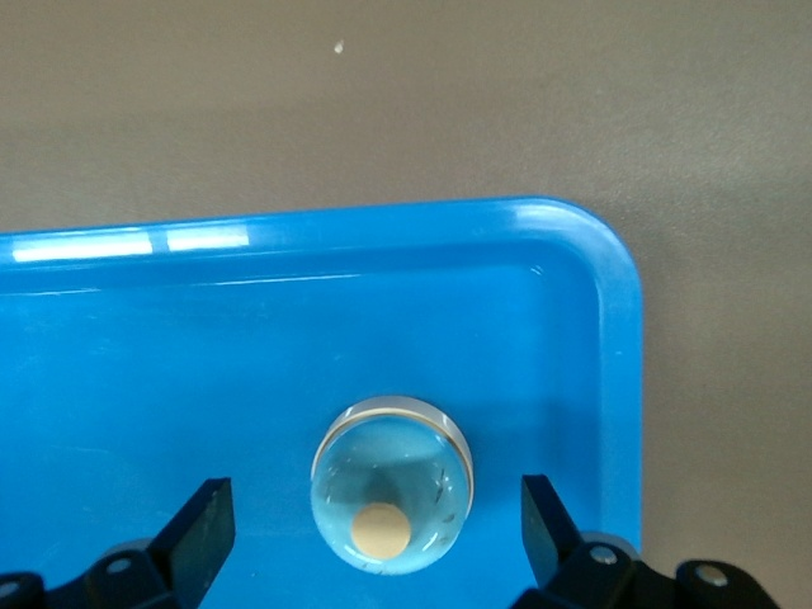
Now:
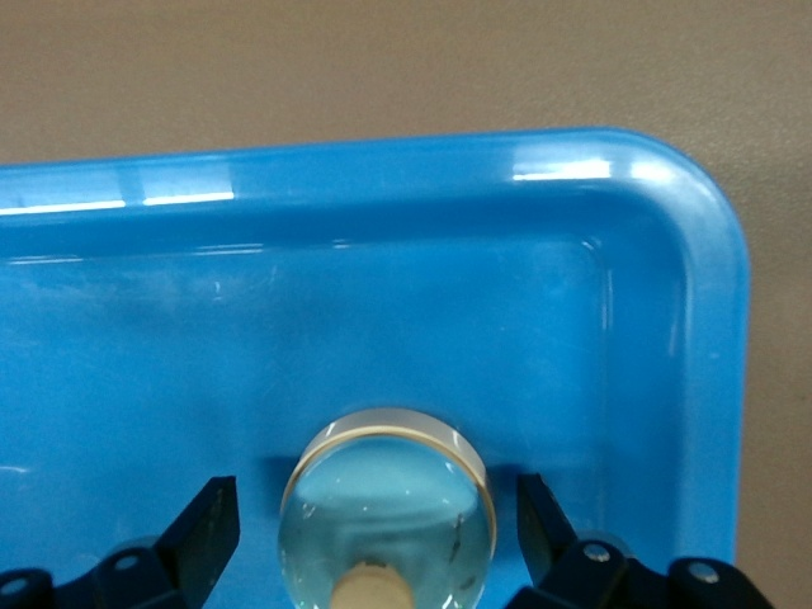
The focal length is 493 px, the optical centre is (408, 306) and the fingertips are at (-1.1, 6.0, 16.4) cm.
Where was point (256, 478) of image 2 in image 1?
[291, 451]
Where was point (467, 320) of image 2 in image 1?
[448, 328]
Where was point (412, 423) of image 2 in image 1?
[410, 406]
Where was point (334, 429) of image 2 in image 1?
[351, 411]
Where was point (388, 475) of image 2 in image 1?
[392, 443]
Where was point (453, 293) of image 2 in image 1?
[437, 308]
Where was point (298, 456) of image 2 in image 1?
[324, 432]
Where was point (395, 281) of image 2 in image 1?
[392, 300]
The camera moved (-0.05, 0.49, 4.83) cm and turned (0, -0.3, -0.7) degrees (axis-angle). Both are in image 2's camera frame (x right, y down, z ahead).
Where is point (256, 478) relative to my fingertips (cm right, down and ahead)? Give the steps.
In image 1: (291, 451)
Lens distortion: small
Without the rotation = (291, 451) rotated by (0, 0.3, 0.7) degrees = (292, 449)
Parallax in x = 292 - 256 = 36 px
Pixels from centre = 292 - 408 = -116 px
Depth = (focal length * move right - pixels from centre * move ahead) / parallax = (493 * (-0.05) - (-116) * 4.83) / 36 = (-24.65 - (-560.28)) / 36 = 535.63 / 36 = 14.9 cm
Right of the camera = (x - centre x) * depth / focal length = (256 - 408) * 14.9 / 493 = -4.6 cm
Down from the camera = (y - centre y) * depth / focal length = (478 - 306) * 14.9 / 493 = 5.2 cm
From the fingertips = (right, down, depth) - fingertips = (-4.6, 5.2, 14.9) - (-1.1, 6.0, 16.4) = (-3.5, -0.8, -1.5) cm
Would closing now pinch that exact spot? maybe
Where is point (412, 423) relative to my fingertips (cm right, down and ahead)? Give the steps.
In image 1: (410, 406)
Lens distortion: small
Without the rotation = (410, 406) rotated by (0, 0.3, 0.7) degrees = (411, 406)
Parallax in y = 406 - 423 = -17 px
Pixels from centre = 406 - 306 = 100 px
Depth = (focal length * move down - pixels from centre * move ahead) / parallax = (493 * 0.49 - 100 * 4.83) / (-17) = (241.57 - 483) / (-17) = -241.43 / (-17) = 14.2 cm
Right of the camera = (x - centre x) * depth / focal length = (412 - 408) * 14.2 / 493 = 0.1 cm
Down from the camera = (y - centre y) * depth / focal length = (423 - 306) * 14.2 / 493 = 3.4 cm
From the fingertips = (right, down, depth) - fingertips = (0.1, 3.4, 14.2) - (-1.1, 6.0, 16.4) = (1.2, -2.6, -2.2) cm
Would closing now pinch that exact spot? no
